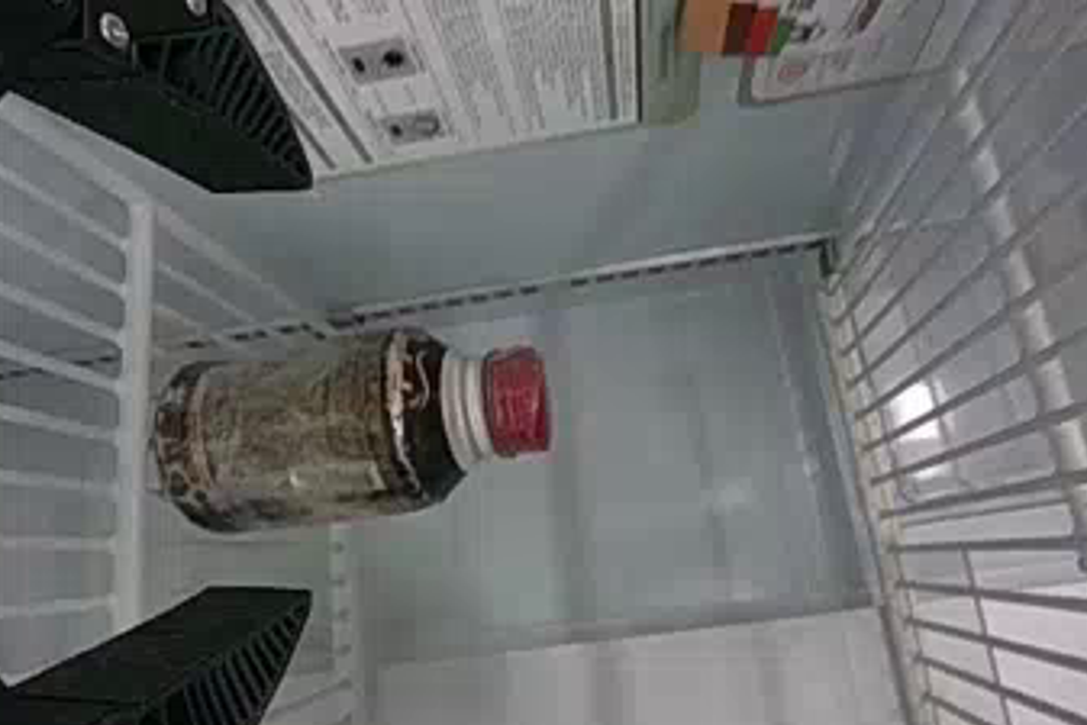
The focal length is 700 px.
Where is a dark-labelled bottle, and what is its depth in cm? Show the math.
Location: (343, 433)
Edge pixels: (157, 456), (546, 400)
Size in the image = sqrt((546 - 157)^2 + (456 - 400)^2) = 393 px
Physical size ≈ 12.8 cm
Depth = focal length * physical size / size in the image = 700 * 12.8 / 393 = 22.8 cm
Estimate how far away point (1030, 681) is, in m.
0.318
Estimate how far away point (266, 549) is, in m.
0.331
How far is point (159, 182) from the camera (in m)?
0.250
